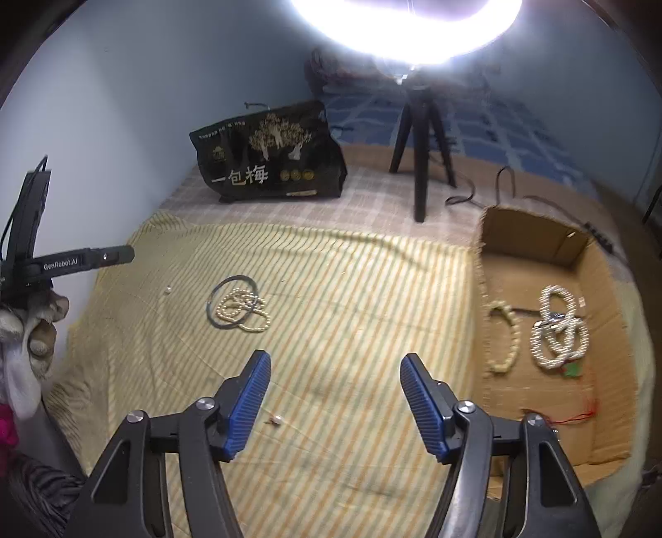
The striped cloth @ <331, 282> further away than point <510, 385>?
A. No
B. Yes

B.

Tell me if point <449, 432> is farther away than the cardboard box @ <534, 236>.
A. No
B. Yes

A.

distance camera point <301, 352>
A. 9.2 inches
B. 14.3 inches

A.

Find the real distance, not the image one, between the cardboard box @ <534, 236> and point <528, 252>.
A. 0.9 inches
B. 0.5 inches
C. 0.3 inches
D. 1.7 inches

A.

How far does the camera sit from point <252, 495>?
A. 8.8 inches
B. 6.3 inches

B.

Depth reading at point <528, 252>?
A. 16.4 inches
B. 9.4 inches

B.

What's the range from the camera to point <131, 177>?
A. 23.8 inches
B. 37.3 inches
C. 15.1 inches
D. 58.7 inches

C.

